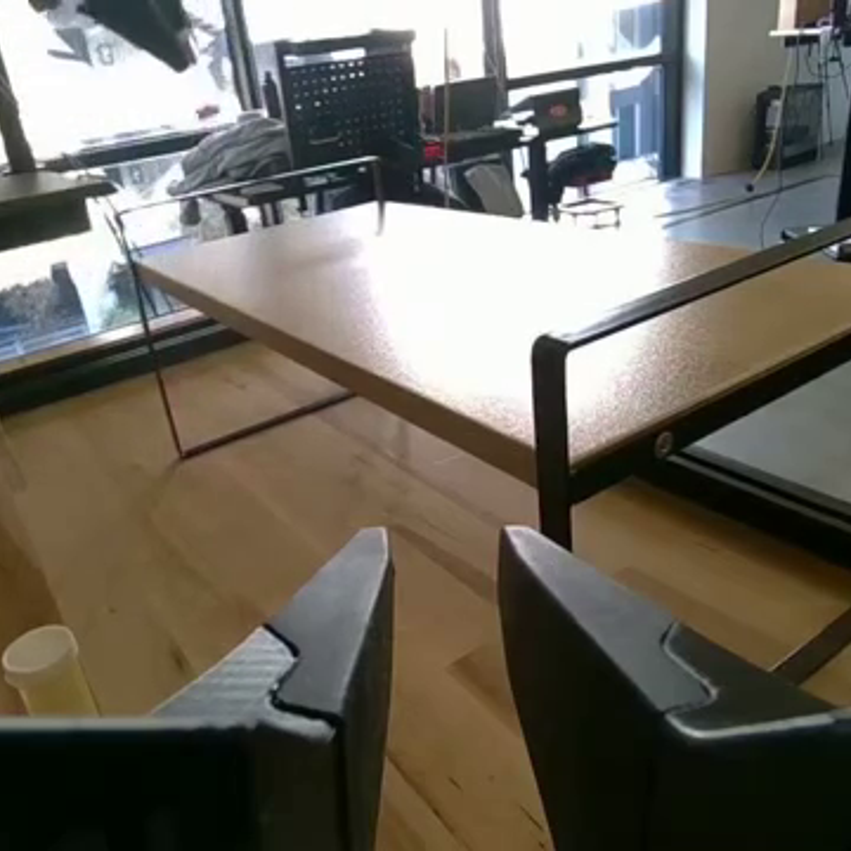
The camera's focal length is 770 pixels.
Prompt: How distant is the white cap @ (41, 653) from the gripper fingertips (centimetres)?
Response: 23.9

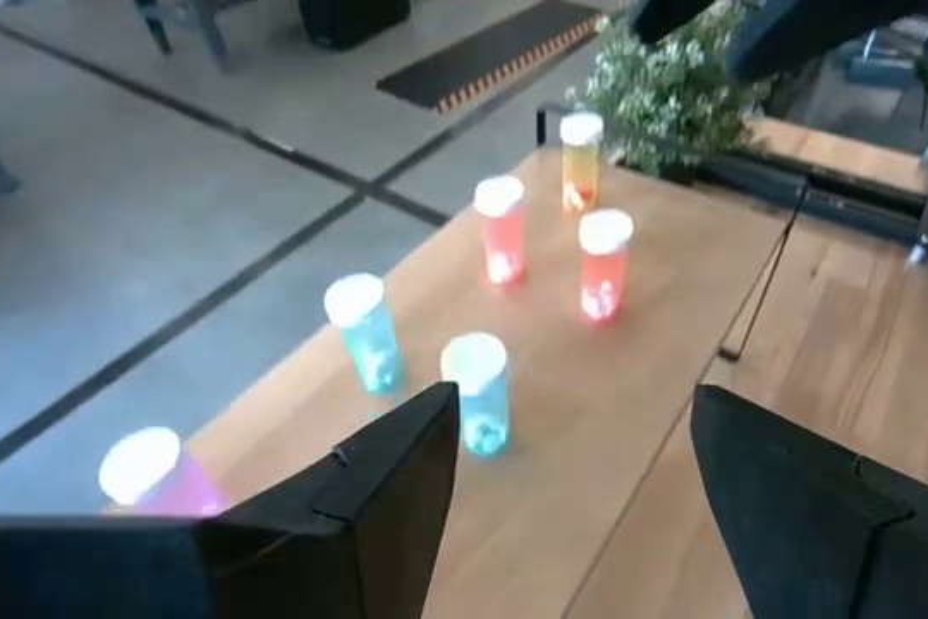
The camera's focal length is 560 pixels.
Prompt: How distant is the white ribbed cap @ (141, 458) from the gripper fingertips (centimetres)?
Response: 17.8

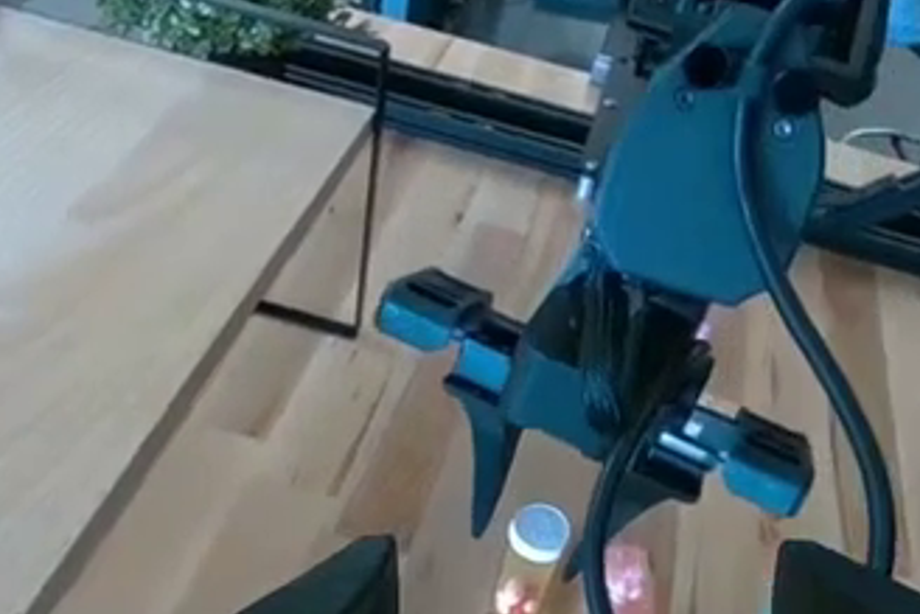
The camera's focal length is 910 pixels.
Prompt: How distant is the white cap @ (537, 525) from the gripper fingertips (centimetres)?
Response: 28.6

